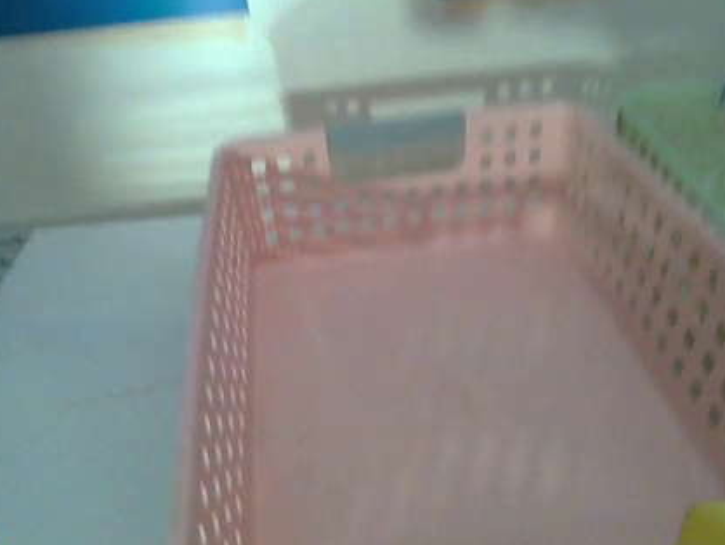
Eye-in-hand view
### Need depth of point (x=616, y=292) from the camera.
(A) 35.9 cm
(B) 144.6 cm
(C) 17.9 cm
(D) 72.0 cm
A

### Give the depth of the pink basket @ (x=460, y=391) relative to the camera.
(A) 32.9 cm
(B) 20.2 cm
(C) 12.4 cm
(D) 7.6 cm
A

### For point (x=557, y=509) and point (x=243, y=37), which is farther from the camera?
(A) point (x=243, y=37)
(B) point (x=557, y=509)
A

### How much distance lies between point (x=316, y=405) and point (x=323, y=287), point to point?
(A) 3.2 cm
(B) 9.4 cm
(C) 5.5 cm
B

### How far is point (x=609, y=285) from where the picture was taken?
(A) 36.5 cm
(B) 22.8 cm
A

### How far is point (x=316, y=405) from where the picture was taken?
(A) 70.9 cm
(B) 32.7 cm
B

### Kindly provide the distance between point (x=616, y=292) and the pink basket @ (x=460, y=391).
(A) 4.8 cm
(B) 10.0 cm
B

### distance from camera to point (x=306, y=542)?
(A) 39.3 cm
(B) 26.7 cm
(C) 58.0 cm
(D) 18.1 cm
B

